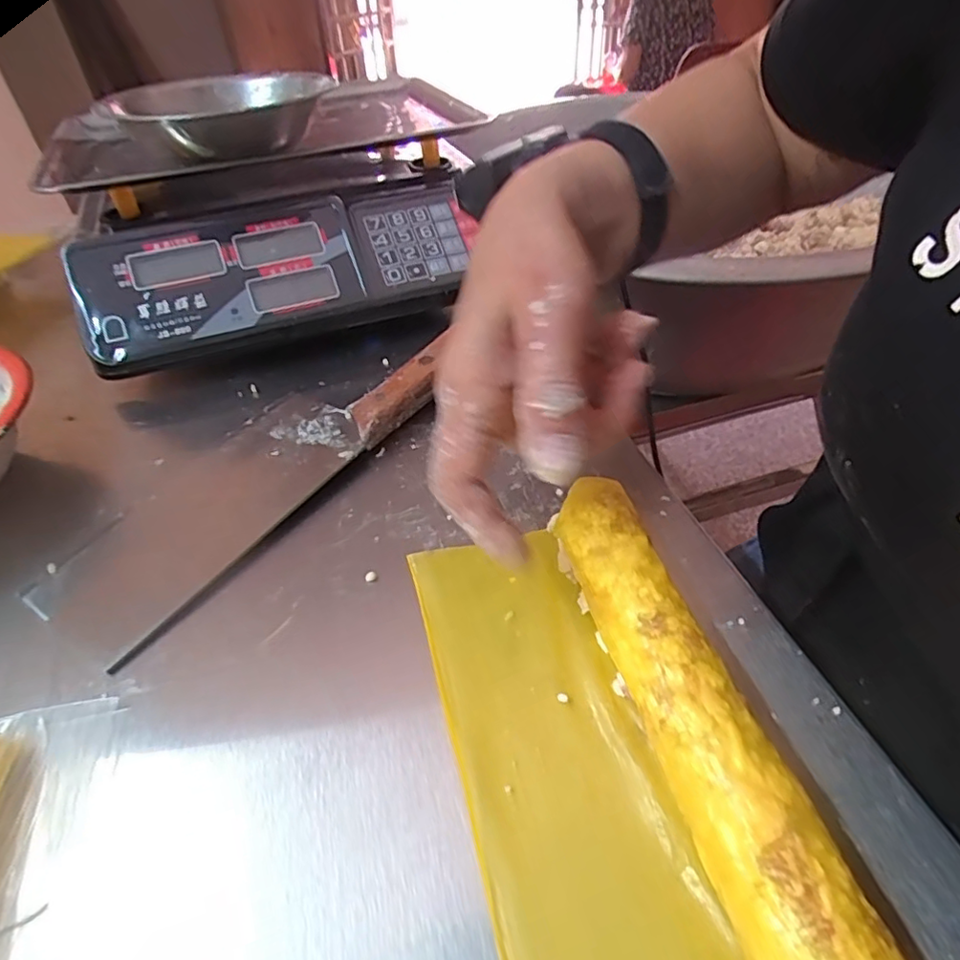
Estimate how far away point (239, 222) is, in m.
0.41
